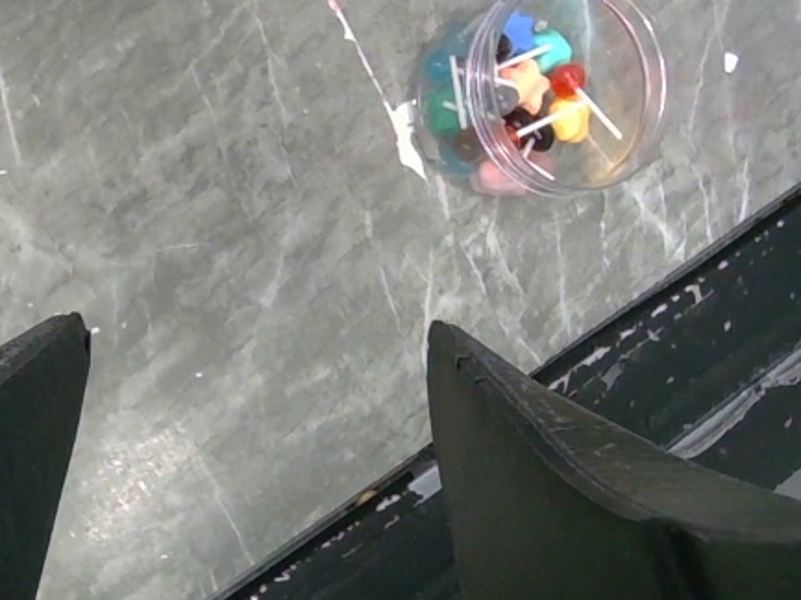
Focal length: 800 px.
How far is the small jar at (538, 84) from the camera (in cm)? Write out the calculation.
Actual size ≈ 9.3 cm
Edge pixels: (418, 84), (665, 84)
Apparent size = 665 - 418 = 247 px
Depth = focal length · actual size / apparent size = 800 · 9.3 / 247 = 30.1 cm
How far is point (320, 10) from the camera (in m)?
0.328
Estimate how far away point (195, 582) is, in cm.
32.0
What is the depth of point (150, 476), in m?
0.314
